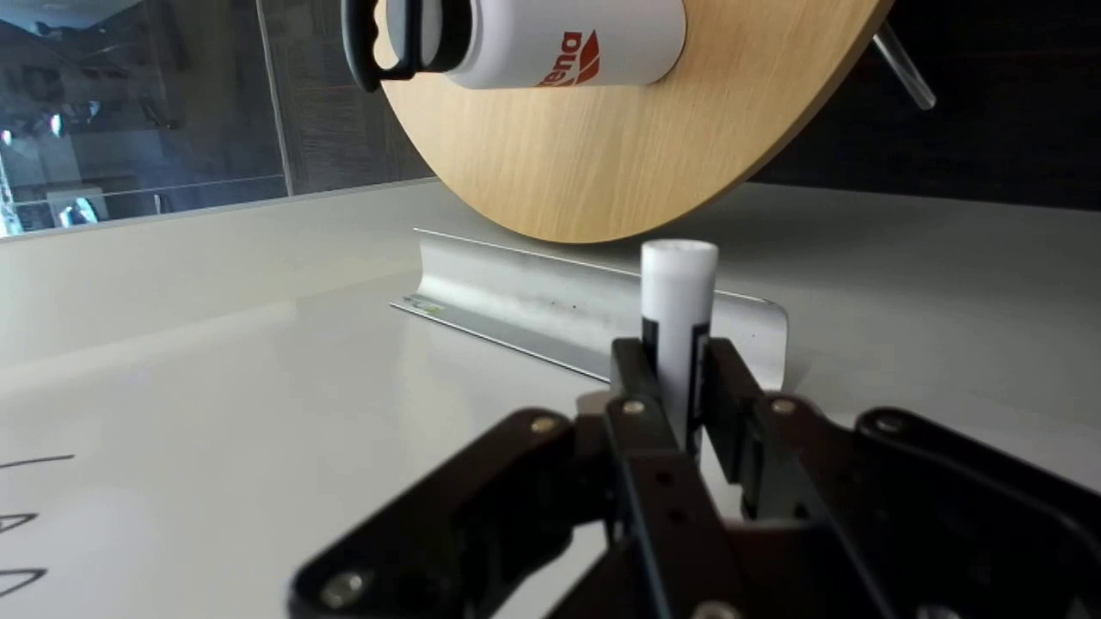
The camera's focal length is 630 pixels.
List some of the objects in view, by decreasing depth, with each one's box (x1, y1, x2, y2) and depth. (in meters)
- white water bottle: [342, 0, 686, 91]; 0.406 m
- whiteboard: [0, 276, 602, 619]; 0.278 m

